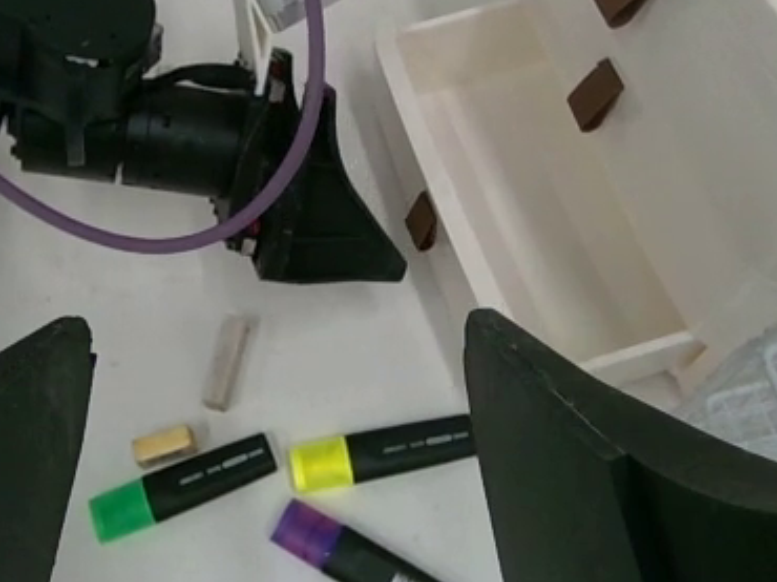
- Numbering them 1 and 2 from the right in this photo, which gets number 1, the yellow cap at (318, 461) or the beige eraser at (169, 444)?
= the yellow cap
- If the beige eraser slid a bit rightward in the camera's view, would the room between it and the gripper become larger or smaller?
= smaller
- Which direction, right or left as seen in the image, should the green cap at (118, 511) be nudged to get it farther from the yellow cap at (318, 461)?
= left
